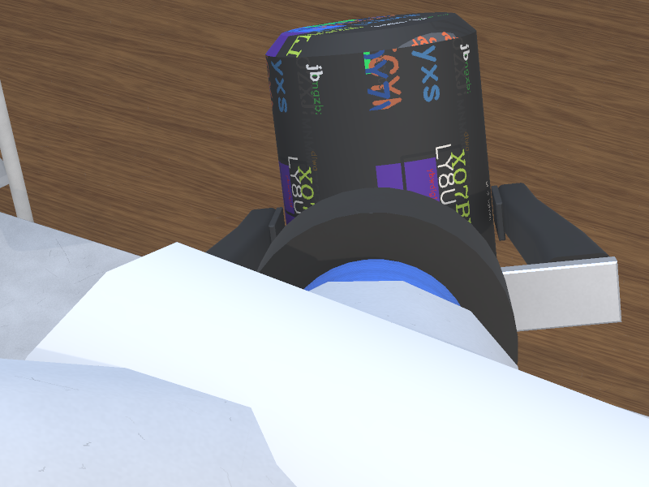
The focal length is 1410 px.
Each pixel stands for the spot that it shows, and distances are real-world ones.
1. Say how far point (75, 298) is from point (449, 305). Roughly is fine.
around 0.64 meters
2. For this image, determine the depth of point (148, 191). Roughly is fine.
around 2.41 meters
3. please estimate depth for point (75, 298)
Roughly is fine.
around 0.89 meters
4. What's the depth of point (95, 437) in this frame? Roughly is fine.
around 0.17 meters
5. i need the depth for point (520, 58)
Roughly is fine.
around 2.66 meters
